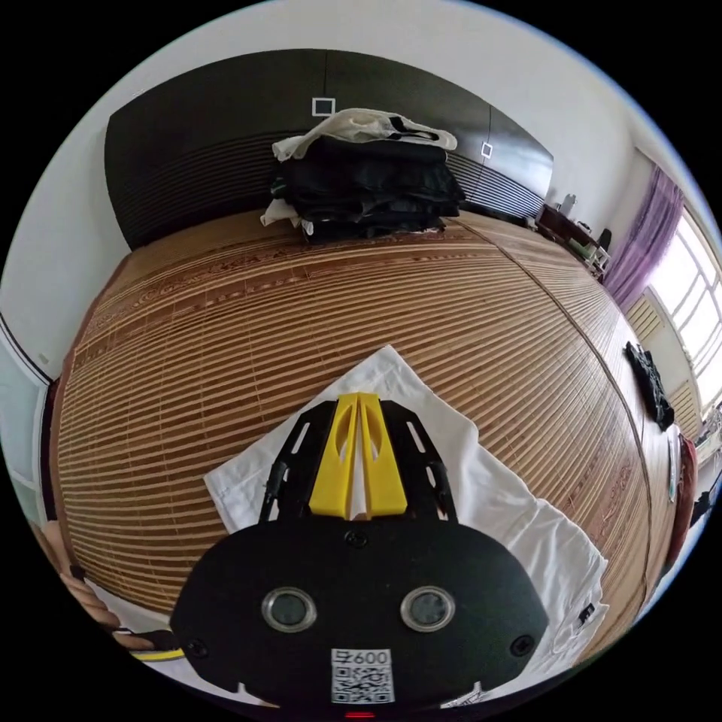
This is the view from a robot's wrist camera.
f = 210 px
Q: Could you check which is nearer to the camera, the surface at column 433, row 220 or the surface at column 216, row 268? Reply in plain English.
A: The surface at column 216, row 268.
Q: is the camera less than 70 cm away from the surface at column 359, row 203
Write 1 for yes and 0 for no.
A: 1
Q: Next, the distance between the surface at column 395, row 196 and the surface at column 433, row 220. Reply in plain English.
A: It comes to 19.9 cm.
Q: How big is the depth gap between the surface at column 456, row 204 and the surface at column 395, row 196? Reply in plain English.
A: About 6.7 cm further away.
Q: Say the depth of the surface at column 441, row 189. Reply in plain English.
A: I'd say 36.9 cm.
